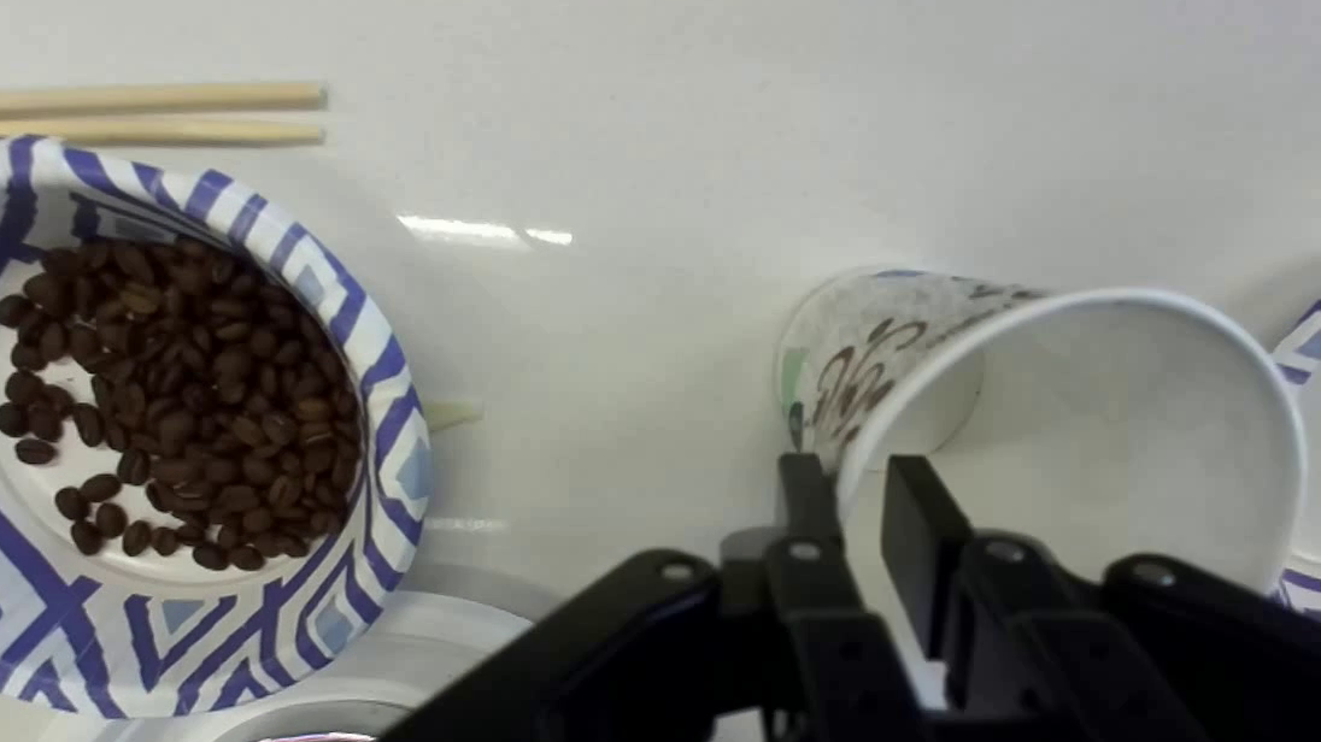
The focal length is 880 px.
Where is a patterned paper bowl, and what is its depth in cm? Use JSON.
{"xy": [109, 635], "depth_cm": 24.3}
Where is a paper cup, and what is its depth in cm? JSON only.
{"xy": [1095, 410], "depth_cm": 22.0}
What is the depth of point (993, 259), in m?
0.258
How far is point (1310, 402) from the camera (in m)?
0.279
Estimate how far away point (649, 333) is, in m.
0.257
